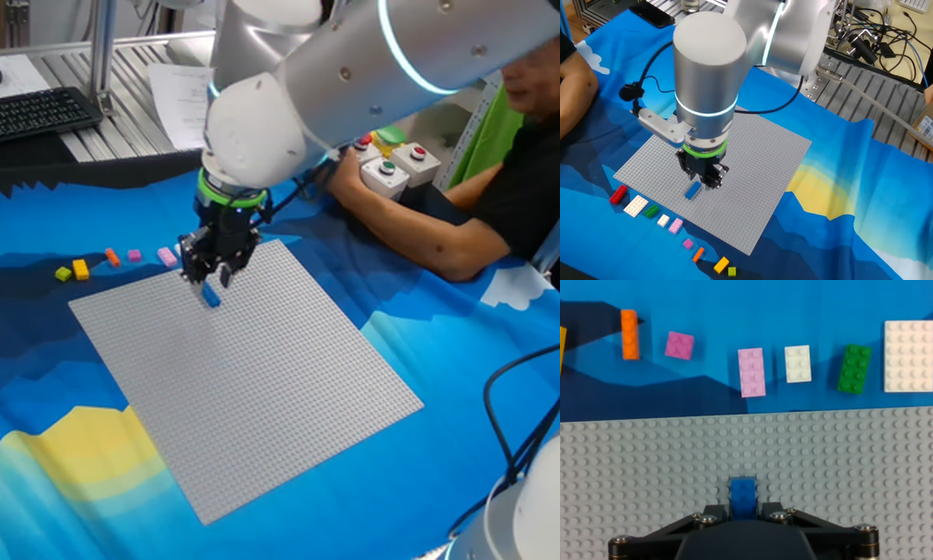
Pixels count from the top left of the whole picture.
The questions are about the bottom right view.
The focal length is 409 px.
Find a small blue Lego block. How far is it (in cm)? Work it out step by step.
Position in the image: (743, 493)
Edges: (729, 498), (756, 497)
Size in pixels = √((756 − 729)² + (498 − 497)²) = 27 px
Real size ≈ 1.7 cm
Distance from the camera = focal length × real size ÷ size in pixels = 409 × 1.7 ÷ 27 = 25.8 cm
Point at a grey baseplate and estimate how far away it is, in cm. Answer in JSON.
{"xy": [907, 478], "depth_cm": 28.5}
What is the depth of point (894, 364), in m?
0.280
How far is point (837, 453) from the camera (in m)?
0.284
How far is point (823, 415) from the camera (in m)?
0.282
